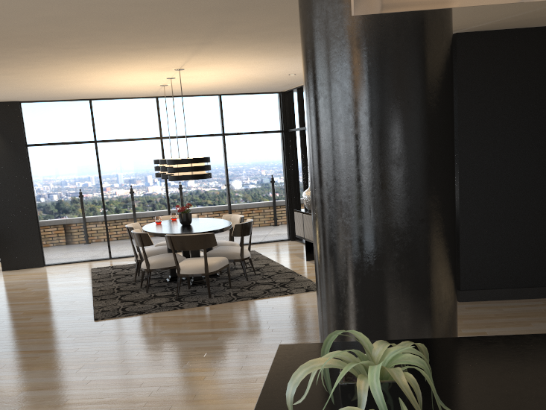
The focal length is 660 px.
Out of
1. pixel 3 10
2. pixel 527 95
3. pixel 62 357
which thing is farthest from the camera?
pixel 527 95

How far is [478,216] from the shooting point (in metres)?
6.77

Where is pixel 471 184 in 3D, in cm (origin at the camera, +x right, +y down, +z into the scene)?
(205, -21, 676)

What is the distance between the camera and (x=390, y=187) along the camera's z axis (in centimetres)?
308

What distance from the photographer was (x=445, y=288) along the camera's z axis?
130 inches

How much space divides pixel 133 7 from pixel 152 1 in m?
0.22

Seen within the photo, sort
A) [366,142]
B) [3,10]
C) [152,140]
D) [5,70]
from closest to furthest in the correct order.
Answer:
1. [366,142]
2. [3,10]
3. [5,70]
4. [152,140]

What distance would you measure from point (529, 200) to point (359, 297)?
4262mm

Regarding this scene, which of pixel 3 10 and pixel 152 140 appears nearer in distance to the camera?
pixel 3 10

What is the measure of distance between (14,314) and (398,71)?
6.37 meters

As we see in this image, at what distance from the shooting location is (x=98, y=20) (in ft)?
17.1

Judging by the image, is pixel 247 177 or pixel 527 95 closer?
pixel 527 95

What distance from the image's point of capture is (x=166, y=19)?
209 inches

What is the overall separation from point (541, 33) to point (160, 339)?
15.6 feet

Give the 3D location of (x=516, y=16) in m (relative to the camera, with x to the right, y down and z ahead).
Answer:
(2.15, -1.66, 5.93)

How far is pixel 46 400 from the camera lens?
487 cm

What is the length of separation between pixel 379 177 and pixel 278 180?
945cm

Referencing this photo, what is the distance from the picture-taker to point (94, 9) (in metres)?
4.82

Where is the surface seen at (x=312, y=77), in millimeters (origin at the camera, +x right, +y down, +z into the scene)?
(185, -577, 3112)

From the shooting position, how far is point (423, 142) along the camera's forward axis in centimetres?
314

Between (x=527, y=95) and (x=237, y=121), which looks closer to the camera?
(x=527, y=95)

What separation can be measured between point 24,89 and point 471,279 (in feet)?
21.7

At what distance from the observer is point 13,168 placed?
11.3 m
